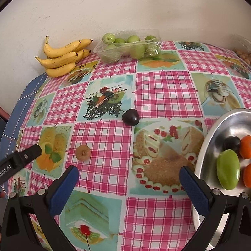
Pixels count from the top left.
Which is the more distant of the metal bowl seen at (x=225, y=123) and point (x=176, y=77)?
point (x=176, y=77)
Which is the more distant of point (x=90, y=149) and point (x=36, y=149)?
point (x=90, y=149)
Which is the more distant of the desk seen at (x=167, y=96) and point (x=180, y=147)?
the desk seen at (x=167, y=96)
How far is the cherry seen at (x=130, y=117) to the metal bowl seen at (x=225, y=123) (centimeters)?
14.6 centimeters
In the actual world, the desk seen at (x=167, y=96) is how far from point (x=90, y=149) (centimeters)?
16.6 centimeters
Please report the distance between the lens and the cherry seen at (x=130, y=117). Give it in centimeters.
18.0 centimeters
Not the pixel distance, the real one: how far is point (x=154, y=169) from point (x=103, y=165) (centimeters)?
7.6 centimeters
Could you work out the distance between point (x=180, y=147) and point (x=36, y=149) (centimeters)?
20.6 centimeters
